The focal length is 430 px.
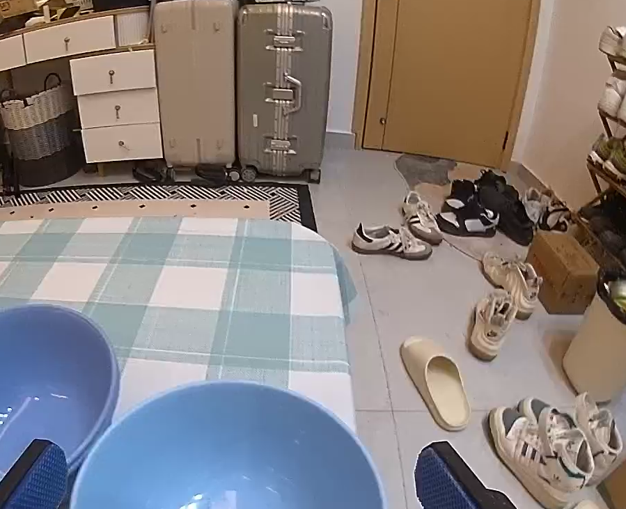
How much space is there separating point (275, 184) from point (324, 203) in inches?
9.46

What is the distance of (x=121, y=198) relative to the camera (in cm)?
169.7

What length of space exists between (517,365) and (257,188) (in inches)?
49.36

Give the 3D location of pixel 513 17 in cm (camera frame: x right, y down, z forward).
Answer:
(122.3, -143.0, 205.2)

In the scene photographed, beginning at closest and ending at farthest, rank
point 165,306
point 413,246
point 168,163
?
1. point 165,306
2. point 413,246
3. point 168,163

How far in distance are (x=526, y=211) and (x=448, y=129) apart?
3.079 feet

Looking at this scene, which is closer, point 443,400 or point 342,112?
point 443,400

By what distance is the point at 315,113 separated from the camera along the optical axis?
1.754 metres

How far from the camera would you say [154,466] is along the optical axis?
0.246m

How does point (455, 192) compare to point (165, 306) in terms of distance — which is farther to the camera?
point (455, 192)

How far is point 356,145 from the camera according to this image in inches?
98.30

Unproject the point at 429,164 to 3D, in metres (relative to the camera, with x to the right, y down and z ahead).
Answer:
(0.681, -0.530, 2.386)

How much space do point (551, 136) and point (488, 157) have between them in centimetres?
53.8

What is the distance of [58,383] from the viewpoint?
0.310 metres

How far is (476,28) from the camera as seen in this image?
2128 mm

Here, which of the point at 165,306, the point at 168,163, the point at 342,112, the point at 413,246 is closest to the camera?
the point at 165,306

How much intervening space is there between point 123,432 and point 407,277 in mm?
1261

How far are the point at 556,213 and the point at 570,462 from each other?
1388 mm

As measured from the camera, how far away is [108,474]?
21.4 cm

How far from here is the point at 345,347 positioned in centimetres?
44.7

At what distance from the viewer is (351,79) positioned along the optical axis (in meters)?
2.290

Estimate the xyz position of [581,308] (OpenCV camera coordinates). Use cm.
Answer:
(101.3, 15.1, 136.8)

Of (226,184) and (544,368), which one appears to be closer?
(544,368)
